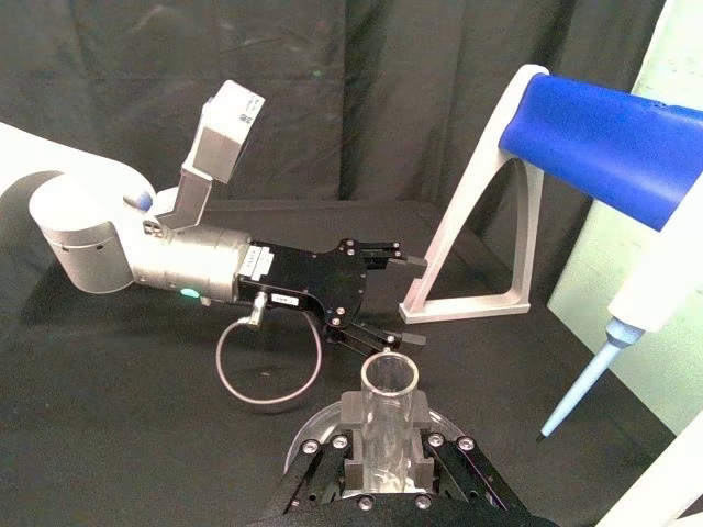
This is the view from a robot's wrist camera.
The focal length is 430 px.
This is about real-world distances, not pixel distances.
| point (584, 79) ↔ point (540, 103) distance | 45.9 centimetres |
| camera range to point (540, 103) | 36.5 centimetres |
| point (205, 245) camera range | 32.2 centimetres |
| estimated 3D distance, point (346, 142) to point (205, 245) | 47.7 centimetres |
